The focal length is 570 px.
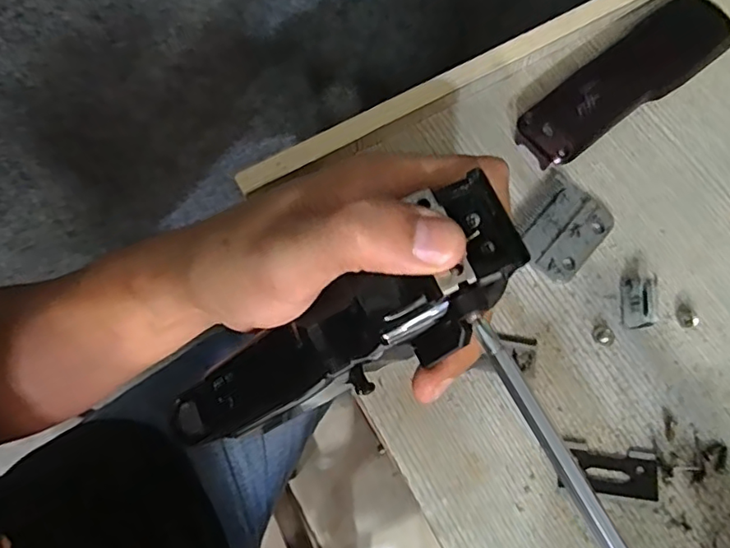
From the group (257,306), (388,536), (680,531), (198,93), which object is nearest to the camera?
(257,306)

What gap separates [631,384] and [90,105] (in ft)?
1.502

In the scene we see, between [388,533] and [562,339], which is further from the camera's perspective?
[388,533]

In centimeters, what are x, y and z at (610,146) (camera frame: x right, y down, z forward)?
(12.6, -6.5, 28.2)

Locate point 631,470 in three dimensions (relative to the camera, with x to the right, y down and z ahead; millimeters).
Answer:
(111, 81, 231)

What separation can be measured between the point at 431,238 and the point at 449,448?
0.112 m

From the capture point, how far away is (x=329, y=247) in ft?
0.560

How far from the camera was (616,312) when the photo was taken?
254mm

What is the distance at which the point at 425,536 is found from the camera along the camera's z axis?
1020mm

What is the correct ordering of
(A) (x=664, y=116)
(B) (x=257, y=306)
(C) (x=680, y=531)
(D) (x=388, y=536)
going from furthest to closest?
1. (D) (x=388, y=536)
2. (A) (x=664, y=116)
3. (C) (x=680, y=531)
4. (B) (x=257, y=306)

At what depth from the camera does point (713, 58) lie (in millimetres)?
294

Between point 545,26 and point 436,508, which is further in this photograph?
point 545,26

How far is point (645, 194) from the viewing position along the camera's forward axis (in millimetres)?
274

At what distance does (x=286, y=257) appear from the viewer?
0.181 metres

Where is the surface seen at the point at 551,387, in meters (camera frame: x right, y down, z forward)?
(0.082, 0.050, 0.246)

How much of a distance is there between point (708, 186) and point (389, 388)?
0.187 metres

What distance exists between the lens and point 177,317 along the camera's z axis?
10.34 inches

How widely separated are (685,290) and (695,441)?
0.068 m

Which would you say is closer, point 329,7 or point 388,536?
point 329,7

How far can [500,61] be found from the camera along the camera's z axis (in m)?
0.296

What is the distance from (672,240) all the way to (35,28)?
16.94 inches

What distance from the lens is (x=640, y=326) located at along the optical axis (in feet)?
0.803

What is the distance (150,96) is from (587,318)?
16.46 inches
